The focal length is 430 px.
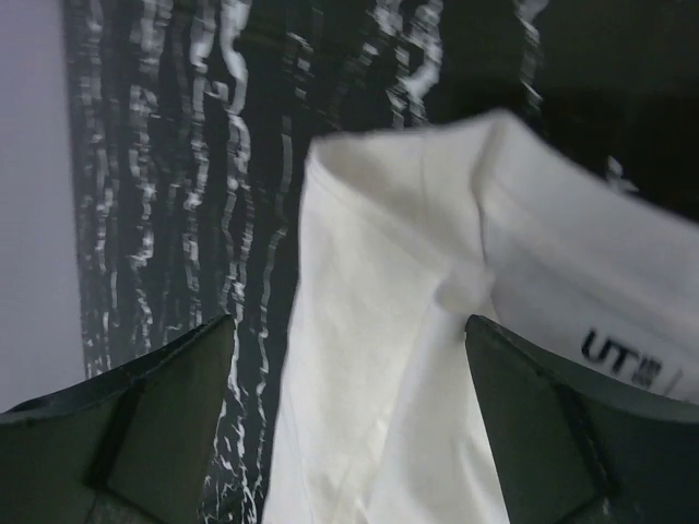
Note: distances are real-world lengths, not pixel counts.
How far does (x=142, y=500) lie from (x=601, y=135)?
151 millimetres

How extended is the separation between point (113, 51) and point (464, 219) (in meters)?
0.389

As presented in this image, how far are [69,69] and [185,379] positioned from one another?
54.0 cm

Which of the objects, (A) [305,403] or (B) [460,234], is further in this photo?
(A) [305,403]

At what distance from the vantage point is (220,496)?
0.355m

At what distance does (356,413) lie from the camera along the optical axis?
0.682ft

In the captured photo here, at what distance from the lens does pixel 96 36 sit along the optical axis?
41.0 centimetres

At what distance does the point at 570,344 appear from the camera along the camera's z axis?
0.142 m

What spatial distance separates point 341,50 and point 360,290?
0.110 metres

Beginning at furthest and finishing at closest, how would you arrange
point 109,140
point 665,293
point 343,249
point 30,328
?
point 30,328 → point 109,140 → point 343,249 → point 665,293

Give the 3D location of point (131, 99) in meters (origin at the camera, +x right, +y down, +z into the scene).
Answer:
(-0.195, -0.146, 0.371)

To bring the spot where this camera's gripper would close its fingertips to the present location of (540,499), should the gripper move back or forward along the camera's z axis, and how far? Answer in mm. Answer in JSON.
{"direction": "back", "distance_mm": 59}

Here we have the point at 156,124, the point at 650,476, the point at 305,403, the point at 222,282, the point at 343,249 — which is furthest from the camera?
the point at 156,124

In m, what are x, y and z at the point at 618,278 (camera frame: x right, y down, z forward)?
(0.081, 0.004, 0.129)

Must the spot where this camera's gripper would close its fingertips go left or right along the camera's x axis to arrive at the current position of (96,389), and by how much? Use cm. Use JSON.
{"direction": "left", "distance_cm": 4.8}

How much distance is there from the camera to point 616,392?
3.09 inches

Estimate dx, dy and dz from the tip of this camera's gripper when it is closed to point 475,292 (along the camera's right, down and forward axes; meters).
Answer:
(0.046, -0.010, 0.008)

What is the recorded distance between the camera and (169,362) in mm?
97

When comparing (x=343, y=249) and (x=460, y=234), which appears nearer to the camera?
(x=460, y=234)

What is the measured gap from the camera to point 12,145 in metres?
0.518

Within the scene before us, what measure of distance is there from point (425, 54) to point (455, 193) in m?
0.056

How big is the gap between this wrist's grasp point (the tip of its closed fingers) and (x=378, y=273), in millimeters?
41

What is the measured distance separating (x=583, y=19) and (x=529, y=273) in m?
0.080

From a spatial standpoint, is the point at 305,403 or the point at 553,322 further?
the point at 305,403

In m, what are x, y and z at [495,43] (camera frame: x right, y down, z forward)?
(0.049, -0.077, 0.146)

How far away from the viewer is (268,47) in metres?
0.231

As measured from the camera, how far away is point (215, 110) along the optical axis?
0.908ft
